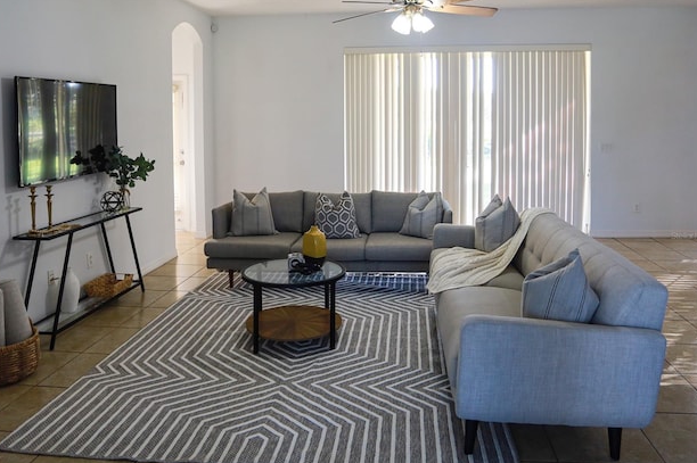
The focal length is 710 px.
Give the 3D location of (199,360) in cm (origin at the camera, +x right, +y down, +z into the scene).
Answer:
(-89, 77, 424)

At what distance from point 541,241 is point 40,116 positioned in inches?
131

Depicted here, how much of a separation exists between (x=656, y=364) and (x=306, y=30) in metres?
6.63

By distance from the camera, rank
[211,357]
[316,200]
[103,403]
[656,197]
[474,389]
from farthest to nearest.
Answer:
[656,197], [316,200], [211,357], [103,403], [474,389]

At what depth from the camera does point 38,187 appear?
478 cm

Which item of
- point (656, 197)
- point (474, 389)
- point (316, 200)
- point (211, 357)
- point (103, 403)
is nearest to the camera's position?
point (474, 389)

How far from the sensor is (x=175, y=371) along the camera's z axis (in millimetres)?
4053

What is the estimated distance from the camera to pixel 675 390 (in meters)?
3.75

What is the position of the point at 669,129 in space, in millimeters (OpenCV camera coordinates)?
(3837, -1227, 8466)

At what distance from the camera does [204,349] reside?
14.5 ft

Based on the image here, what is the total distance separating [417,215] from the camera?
6146 mm

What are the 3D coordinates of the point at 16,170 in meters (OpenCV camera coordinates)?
(-2.10, -0.39, 4.47)

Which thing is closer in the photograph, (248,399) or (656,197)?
(248,399)

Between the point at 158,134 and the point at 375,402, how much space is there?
13.8ft

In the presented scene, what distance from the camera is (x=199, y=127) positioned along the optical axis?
849 cm

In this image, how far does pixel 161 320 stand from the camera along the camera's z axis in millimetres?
5072

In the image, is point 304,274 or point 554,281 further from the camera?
point 304,274

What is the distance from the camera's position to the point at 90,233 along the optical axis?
5.59 meters

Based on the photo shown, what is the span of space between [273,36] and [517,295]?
559 centimetres

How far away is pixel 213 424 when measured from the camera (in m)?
3.33

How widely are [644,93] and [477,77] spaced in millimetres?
1990

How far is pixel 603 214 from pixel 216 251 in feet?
16.3

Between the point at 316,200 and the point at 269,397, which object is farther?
the point at 316,200
